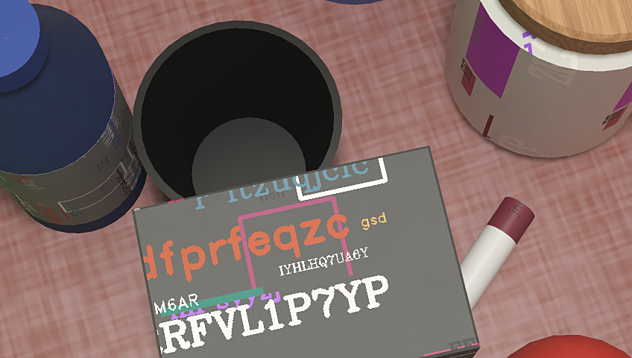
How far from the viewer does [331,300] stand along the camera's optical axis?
376mm

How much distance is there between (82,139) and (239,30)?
0.077 metres

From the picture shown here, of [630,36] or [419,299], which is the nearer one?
[419,299]

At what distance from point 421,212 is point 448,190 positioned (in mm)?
173

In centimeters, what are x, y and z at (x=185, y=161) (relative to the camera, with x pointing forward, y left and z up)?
(54.4, 5.2, 0.7)

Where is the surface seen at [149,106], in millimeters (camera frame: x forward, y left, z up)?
(493, 61, 27)

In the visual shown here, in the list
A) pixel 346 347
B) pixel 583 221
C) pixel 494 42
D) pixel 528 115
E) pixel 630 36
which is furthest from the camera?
pixel 583 221

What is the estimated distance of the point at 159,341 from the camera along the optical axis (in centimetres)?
37.3

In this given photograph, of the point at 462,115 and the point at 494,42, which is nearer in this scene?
the point at 494,42

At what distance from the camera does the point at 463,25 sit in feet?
1.625

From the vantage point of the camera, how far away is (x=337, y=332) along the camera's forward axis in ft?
1.225

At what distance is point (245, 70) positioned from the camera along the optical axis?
0.522 m

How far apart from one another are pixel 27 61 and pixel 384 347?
0.140m

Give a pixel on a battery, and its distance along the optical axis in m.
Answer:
[494, 247], 0.533 m

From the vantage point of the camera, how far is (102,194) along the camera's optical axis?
20.18 inches

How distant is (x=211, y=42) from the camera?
0.499 m

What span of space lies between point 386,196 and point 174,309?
68mm

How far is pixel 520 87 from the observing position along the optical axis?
1.588 feet
